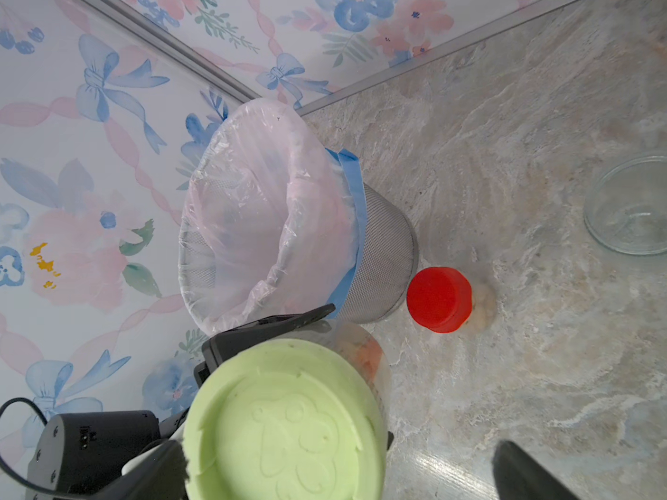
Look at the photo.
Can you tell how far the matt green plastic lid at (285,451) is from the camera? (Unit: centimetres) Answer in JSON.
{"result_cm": 11}

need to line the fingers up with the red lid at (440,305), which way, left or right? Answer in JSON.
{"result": "right"}

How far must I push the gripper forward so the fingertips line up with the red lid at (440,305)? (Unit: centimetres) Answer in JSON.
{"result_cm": 24}

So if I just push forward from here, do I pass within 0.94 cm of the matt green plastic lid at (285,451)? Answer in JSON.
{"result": false}

